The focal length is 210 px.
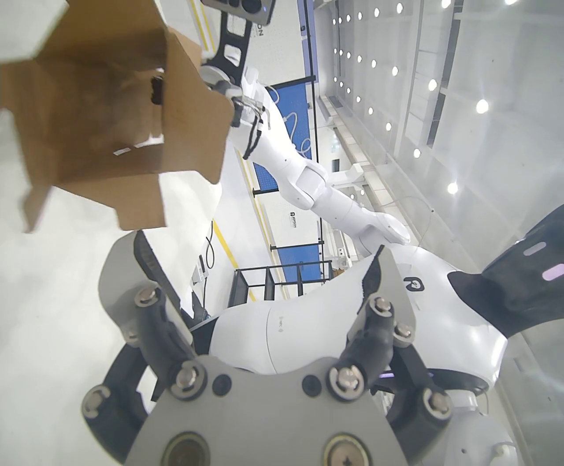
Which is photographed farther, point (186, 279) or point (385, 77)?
point (385, 77)

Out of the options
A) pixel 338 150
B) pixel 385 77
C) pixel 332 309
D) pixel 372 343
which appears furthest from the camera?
pixel 338 150

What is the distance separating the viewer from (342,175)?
5.70m

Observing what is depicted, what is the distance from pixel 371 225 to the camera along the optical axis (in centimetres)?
58.3

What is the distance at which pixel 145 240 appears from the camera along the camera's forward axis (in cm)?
10.6

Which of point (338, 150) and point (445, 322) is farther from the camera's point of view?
point (338, 150)

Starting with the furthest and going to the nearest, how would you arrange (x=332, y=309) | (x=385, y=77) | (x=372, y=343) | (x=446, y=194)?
1. (x=385, y=77)
2. (x=446, y=194)
3. (x=332, y=309)
4. (x=372, y=343)

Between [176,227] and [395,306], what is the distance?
1.537 feet

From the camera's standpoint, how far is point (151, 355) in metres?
0.06

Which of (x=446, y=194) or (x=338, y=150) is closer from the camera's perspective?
(x=446, y=194)

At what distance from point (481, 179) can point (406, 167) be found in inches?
69.28

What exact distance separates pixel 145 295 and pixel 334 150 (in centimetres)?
663.4

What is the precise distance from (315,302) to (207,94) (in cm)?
49.4

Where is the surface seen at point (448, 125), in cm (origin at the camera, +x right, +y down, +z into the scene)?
(311.0, -193.7, 346.2)

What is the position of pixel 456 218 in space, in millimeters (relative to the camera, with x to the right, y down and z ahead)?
(3384, -326, 3658)

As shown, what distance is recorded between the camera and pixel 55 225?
0.23 m

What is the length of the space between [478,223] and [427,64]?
9.748 ft

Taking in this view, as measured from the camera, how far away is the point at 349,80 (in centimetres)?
595.3

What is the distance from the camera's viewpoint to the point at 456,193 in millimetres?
3577

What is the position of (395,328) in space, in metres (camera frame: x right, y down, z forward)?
(0.048, 0.035, 0.078)

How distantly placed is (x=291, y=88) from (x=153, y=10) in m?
2.95

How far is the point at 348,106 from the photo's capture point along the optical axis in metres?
6.27

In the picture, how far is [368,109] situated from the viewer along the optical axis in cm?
553.0
